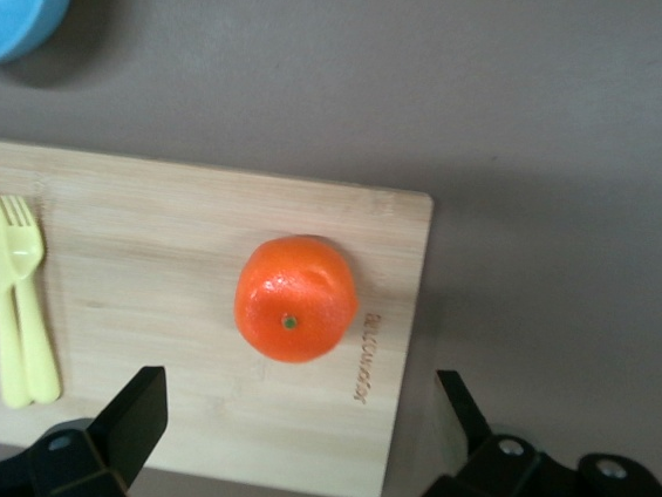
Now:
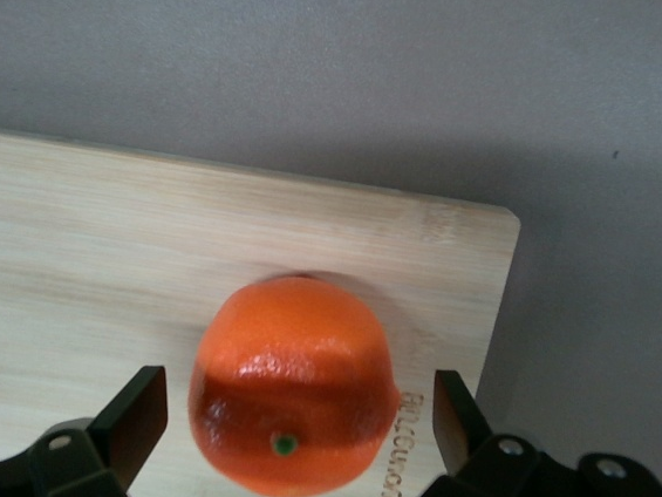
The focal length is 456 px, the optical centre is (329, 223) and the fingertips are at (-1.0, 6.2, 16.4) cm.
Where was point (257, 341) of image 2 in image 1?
[273, 268]
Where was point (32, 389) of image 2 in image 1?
[128, 318]
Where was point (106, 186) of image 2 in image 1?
[179, 186]
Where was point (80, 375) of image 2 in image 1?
[160, 308]
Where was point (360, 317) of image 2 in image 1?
[334, 256]
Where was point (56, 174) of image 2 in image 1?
[149, 179]
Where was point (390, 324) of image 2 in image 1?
[356, 267]
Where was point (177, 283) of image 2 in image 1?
[223, 245]
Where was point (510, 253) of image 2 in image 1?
[427, 221]
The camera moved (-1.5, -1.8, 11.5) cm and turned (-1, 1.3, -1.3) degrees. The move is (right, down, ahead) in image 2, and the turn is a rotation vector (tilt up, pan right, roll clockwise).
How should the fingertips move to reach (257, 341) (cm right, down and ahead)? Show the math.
Same point in image 1: (273, 268)
Lens distortion: small
Corrected for the turn = (273, 268) rotated by (1, -1.3, 1.3) degrees = (262, 259)
Parallax in y = 259 - 341 = -82 px
Pixels from centre = 259 - 223 = 36 px
Depth = (focal length * move down - pixels from centre * move ahead) / parallax = (456 * (-1.8) - 36 * 11.5) / (-82) = (-820.8 - 414) / (-82) = -1234.8 / (-82) = 15.1 cm
Right of the camera = (x - centre x) * depth / focal length = (257 - 329) * 15.1 / 456 = -2.4 cm
Down from the camera = (y - centre y) * depth / focal length = (341 - 223) * 15.1 / 456 = 3.9 cm
From the fingertips = (right, down, depth) - fingertips = (-2.4, 3.9, 15.1) - (-1.0, 6.2, 16.4) = (-1.4, -2.3, -1.3) cm
Is that point where the fingertips would close? no
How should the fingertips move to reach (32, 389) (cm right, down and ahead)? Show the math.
Same point in image 1: (128, 318)
Lens distortion: small
Corrected for the turn = (128, 318) rotated by (1, -1.3, 1.3) degrees = (114, 306)
Parallax in y = 306 - 389 = -83 px
Pixels from centre = 306 - 223 = 83 px
Depth = (focal length * move down - pixels from centre * move ahead) / parallax = (456 * (-1.8) - 83 * 11.5) / (-83) = (-820.8 - 954.5) / (-83) = -1775.3 / (-83) = 21.4 cm
Right of the camera ≈ -14.1 cm
Down from the camera ≈ 7.9 cm
From the fingertips = (right, down, depth) - fingertips = (-14.1, 7.9, 21.4) - (-1.0, 6.2, 16.4) = (-13.1, 1.7, 5.0) cm
Is that point where the fingertips would close? no
